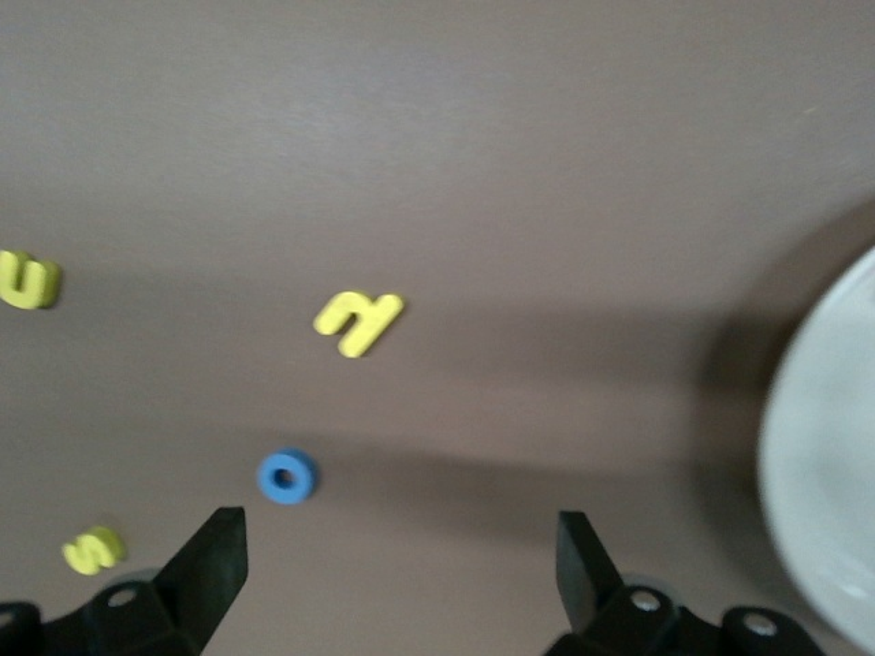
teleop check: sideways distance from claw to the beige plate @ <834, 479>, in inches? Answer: 6.6 in right
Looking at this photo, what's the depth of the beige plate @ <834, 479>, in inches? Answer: 8.1 in
